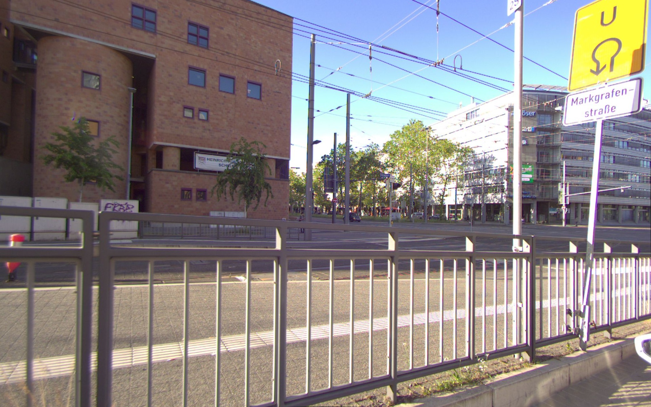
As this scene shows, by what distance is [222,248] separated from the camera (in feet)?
36.8

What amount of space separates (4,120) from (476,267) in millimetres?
39897

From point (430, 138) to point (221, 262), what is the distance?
59.9 metres

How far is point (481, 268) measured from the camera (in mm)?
8226

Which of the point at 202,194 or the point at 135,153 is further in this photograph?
the point at 135,153

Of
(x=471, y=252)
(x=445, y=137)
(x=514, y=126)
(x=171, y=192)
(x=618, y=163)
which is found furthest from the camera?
(x=618, y=163)

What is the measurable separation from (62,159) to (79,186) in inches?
71.9

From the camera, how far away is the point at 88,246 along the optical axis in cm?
925

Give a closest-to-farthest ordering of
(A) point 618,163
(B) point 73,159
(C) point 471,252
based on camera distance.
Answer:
(C) point 471,252 < (B) point 73,159 < (A) point 618,163

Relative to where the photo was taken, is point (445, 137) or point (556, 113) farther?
point (445, 137)

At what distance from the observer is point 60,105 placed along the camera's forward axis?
23.4 metres

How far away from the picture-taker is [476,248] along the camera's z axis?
1279 centimetres

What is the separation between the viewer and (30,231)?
10.9 m

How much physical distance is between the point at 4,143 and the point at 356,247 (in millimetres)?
38051

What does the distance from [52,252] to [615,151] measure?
91221 mm

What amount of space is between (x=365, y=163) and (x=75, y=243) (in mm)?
53018

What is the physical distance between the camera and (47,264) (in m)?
7.53

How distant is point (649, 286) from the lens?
396 cm

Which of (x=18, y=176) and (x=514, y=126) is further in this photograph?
(x=18, y=176)

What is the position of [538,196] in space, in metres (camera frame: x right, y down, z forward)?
(41.17, -1.81, 65.39)

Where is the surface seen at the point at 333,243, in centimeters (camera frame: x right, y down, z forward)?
(22, 148, 1369)

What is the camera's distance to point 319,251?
35.8ft

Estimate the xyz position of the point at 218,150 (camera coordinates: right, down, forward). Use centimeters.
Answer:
(-985, -481, 2993)
